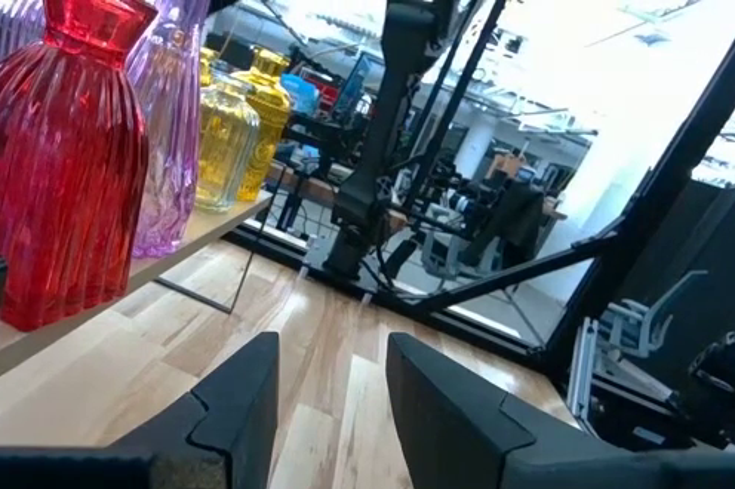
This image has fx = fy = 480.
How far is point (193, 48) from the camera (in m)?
0.23
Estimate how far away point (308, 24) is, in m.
4.09
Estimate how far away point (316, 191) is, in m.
1.74
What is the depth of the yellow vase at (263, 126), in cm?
39.4
